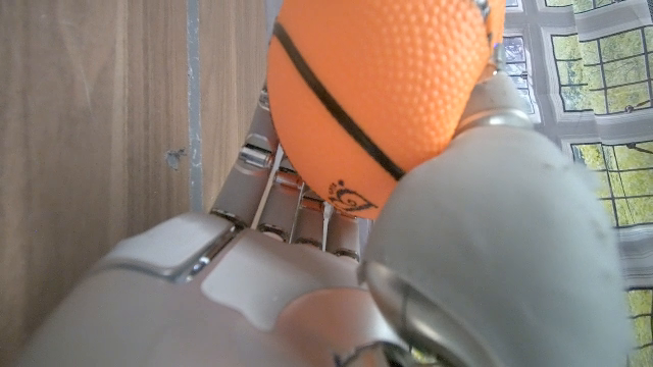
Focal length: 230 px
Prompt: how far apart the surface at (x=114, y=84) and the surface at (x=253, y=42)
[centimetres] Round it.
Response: Close to 35 cm.

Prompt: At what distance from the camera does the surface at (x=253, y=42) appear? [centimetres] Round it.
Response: Close to 44 cm.

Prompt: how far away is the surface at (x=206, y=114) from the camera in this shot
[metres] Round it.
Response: 0.25 m from the camera.

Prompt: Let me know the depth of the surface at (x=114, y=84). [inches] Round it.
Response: Close to 6 in.

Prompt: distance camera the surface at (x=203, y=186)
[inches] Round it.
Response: Roughly 9 in from the viewpoint.

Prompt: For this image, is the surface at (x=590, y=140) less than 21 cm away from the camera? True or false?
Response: False

